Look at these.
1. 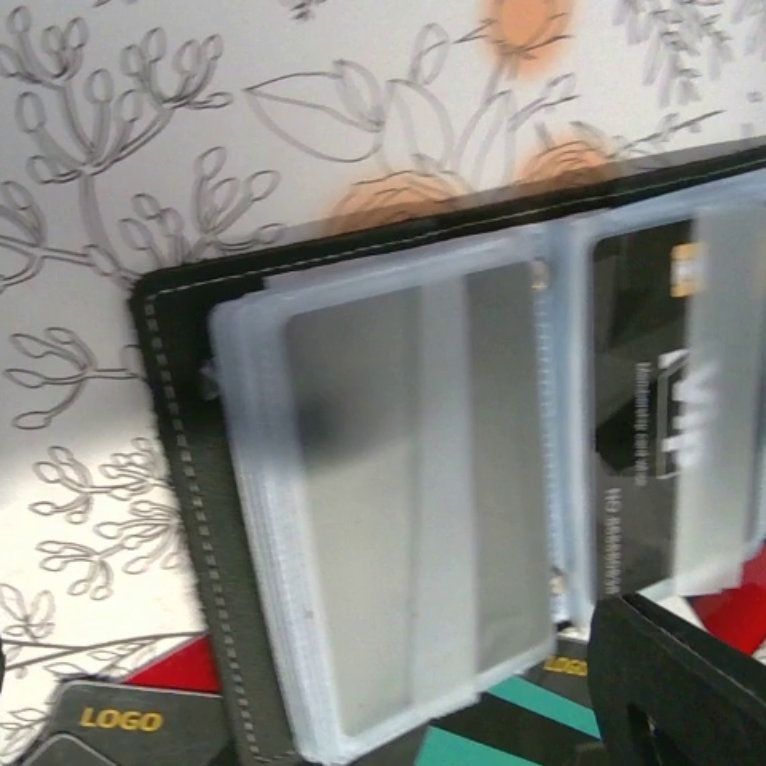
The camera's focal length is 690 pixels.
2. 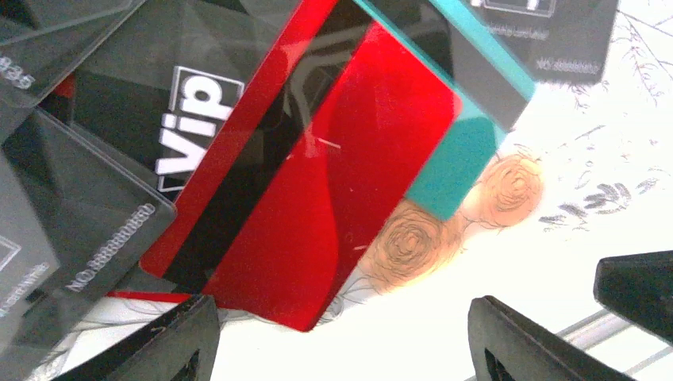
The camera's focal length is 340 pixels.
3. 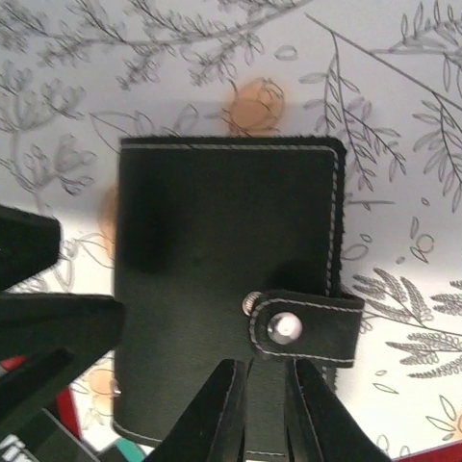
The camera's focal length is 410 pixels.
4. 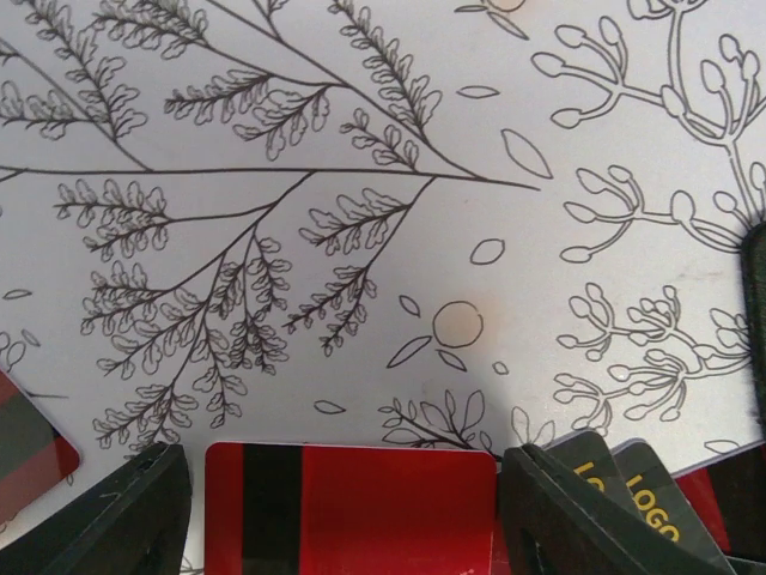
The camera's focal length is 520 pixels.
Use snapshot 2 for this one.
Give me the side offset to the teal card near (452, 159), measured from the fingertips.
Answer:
3.4 cm to the right
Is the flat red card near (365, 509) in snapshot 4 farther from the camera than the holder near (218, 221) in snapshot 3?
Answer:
No
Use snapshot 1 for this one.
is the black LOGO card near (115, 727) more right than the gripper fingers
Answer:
No
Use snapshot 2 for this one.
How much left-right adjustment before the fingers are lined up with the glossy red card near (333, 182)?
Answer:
0.3 cm to the left
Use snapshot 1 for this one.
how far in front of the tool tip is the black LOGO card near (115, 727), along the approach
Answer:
2.0 cm
